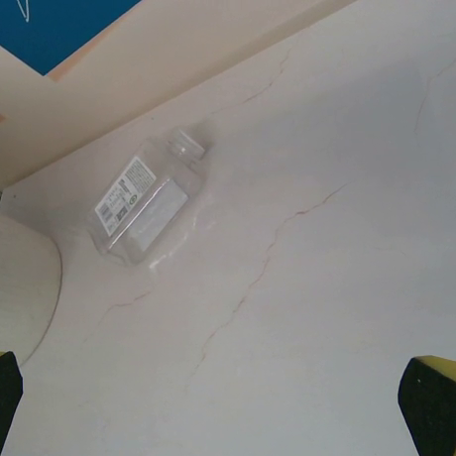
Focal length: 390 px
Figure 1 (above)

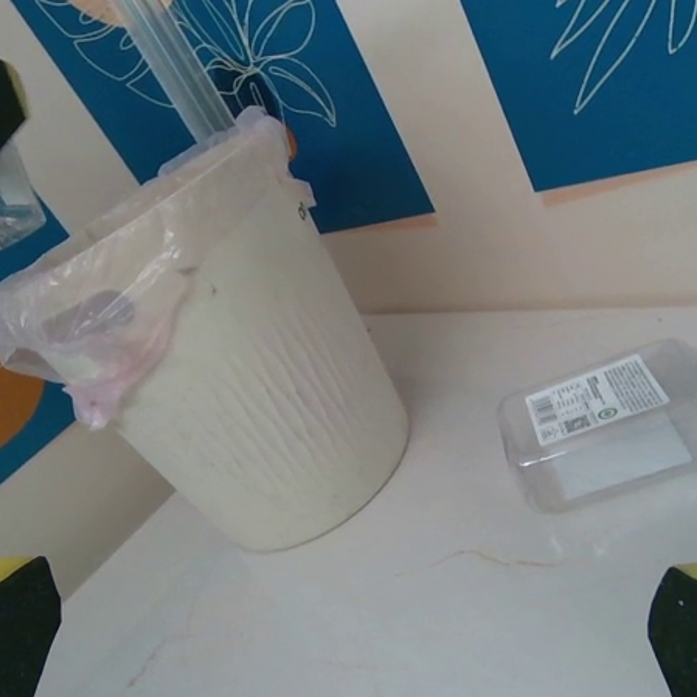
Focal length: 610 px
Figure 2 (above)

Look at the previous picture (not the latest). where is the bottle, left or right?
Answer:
left
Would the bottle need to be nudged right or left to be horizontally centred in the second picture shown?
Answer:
left
